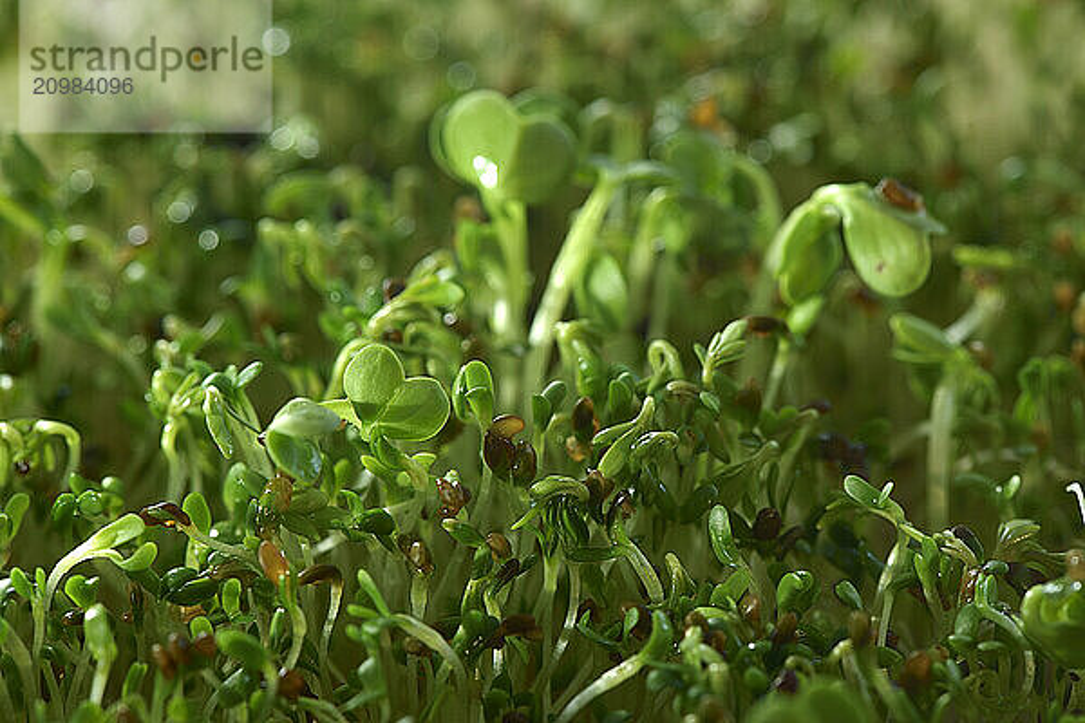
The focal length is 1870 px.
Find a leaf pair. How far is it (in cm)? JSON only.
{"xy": [863, 237], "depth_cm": 14.9}
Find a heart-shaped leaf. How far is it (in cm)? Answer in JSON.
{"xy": [505, 147], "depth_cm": 15.4}
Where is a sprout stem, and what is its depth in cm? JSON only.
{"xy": [566, 277], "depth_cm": 15.7}
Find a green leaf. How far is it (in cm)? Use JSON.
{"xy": [881, 239], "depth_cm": 14.8}
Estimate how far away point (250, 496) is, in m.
0.135
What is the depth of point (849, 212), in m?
0.149
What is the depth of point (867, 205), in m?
0.148
